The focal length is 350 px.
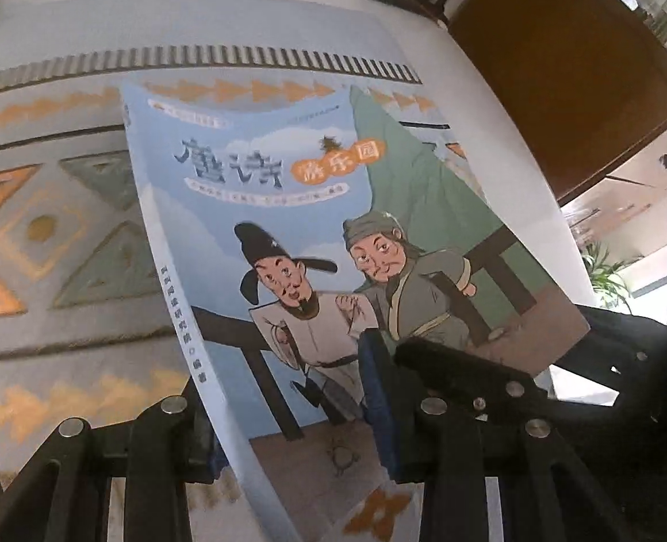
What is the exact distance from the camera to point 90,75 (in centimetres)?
17.4

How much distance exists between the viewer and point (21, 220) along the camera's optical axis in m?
0.131

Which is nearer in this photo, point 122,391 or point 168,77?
point 122,391

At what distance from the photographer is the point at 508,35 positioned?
15.05 inches

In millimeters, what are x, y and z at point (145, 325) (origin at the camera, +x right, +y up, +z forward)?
(-87, -27, 147)

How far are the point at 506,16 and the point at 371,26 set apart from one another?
23.6 cm

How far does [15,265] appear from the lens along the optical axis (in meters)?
0.124

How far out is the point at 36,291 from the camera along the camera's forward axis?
0.416 feet

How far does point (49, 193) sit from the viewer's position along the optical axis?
0.143 m

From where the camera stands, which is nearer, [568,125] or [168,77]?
[168,77]

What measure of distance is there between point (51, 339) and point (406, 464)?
0.157m

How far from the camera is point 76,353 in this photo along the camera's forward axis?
0.128 m

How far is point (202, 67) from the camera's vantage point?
0.214 m

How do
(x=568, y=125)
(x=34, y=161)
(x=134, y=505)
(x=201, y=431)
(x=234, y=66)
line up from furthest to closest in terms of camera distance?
(x=568, y=125), (x=234, y=66), (x=34, y=161), (x=201, y=431), (x=134, y=505)

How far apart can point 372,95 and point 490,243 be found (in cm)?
18.2

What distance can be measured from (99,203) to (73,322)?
0.214ft

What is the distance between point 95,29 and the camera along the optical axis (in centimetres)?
18.7

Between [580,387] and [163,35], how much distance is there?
479mm

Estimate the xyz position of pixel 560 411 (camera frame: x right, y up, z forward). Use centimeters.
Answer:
(7.0, -4.4, 8.6)

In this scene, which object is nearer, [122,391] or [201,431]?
[201,431]

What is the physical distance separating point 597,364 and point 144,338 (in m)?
0.206

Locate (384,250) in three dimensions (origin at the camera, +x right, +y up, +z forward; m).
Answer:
(0.026, 0.010, 0.176)

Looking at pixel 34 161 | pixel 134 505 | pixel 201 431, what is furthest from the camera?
pixel 34 161
